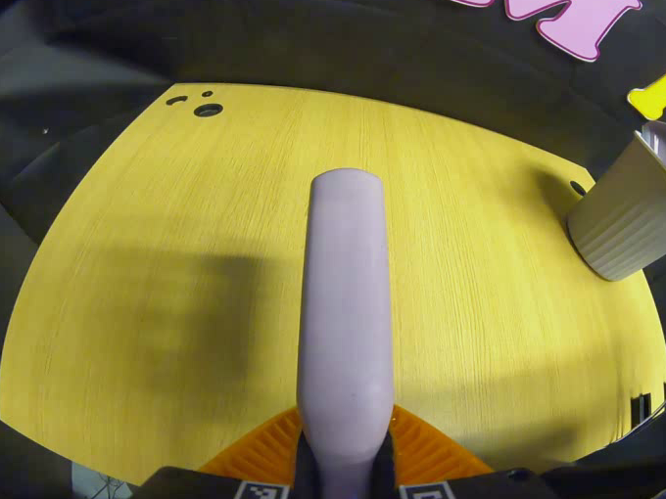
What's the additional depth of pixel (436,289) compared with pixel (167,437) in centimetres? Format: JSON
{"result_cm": 14.2}

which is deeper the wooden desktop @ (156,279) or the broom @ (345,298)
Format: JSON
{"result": "wooden desktop"}

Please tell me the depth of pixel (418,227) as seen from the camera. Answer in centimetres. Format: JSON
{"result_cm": 40.4}

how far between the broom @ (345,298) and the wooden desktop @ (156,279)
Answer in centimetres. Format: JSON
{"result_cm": 27.2}

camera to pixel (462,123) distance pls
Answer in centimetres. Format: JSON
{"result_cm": 62.0}

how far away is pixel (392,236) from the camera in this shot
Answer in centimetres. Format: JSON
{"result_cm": 38.9}

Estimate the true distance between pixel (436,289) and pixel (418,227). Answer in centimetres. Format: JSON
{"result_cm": 10.2}

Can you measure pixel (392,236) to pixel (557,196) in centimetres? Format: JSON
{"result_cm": 43.5}

